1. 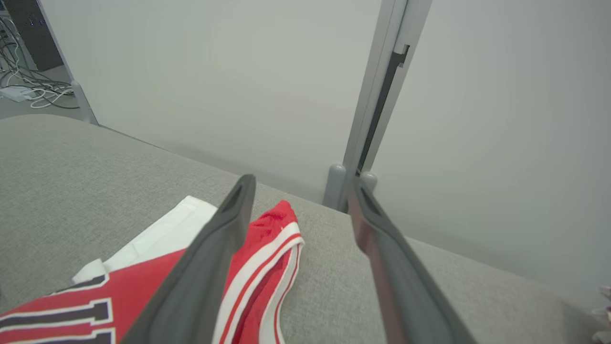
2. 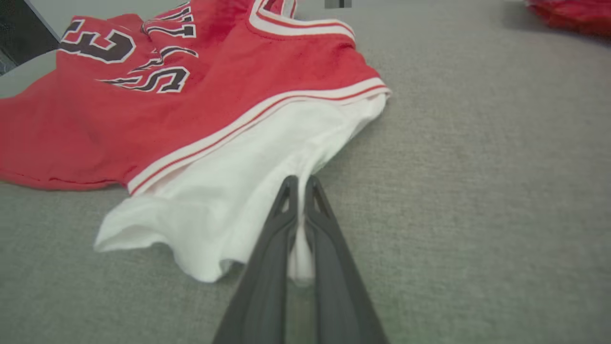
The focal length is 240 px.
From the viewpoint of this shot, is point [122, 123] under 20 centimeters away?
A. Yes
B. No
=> A
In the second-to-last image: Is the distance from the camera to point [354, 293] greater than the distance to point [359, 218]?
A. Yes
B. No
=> A
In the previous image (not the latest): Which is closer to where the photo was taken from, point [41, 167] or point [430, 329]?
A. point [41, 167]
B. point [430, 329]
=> B
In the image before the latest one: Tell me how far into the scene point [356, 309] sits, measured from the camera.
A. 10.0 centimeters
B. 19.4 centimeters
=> B
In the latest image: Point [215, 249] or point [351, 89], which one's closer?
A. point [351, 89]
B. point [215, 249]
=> B
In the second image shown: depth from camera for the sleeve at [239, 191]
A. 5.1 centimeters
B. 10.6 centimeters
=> B
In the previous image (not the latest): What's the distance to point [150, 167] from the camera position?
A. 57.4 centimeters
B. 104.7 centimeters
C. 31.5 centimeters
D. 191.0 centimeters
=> C
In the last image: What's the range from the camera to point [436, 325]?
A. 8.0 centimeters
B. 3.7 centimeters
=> A
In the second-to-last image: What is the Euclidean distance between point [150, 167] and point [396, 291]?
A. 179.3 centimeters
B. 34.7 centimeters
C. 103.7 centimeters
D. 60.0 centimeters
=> B
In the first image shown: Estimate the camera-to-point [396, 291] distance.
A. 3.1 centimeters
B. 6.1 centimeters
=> B
